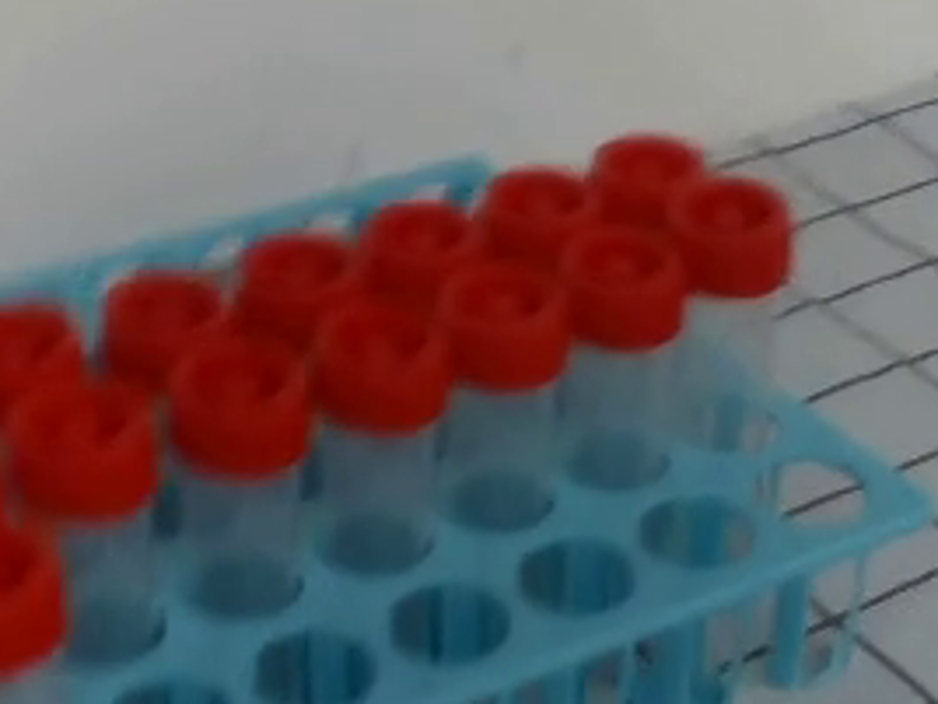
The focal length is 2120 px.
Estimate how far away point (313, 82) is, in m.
0.63
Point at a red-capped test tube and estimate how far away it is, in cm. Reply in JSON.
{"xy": [78, 439], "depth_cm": 41.4}
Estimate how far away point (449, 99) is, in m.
0.66
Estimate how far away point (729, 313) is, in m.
0.49
